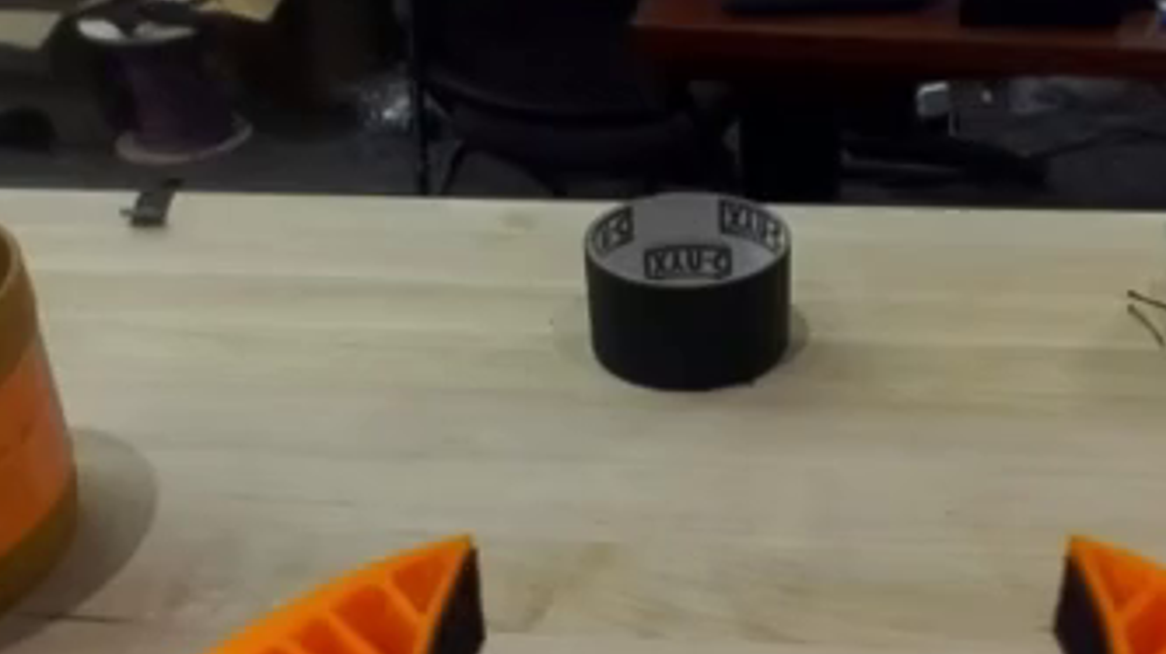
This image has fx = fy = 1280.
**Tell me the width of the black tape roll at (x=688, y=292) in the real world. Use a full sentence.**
The span of the black tape roll at (x=688, y=292) from edge to edge is 79 mm.

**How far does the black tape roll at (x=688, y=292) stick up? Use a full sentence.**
The black tape roll at (x=688, y=292) rises 49 mm from the work surface.

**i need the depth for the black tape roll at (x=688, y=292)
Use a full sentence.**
Along the camera's viewing axis, the black tape roll at (x=688, y=292) is 492 mm out.

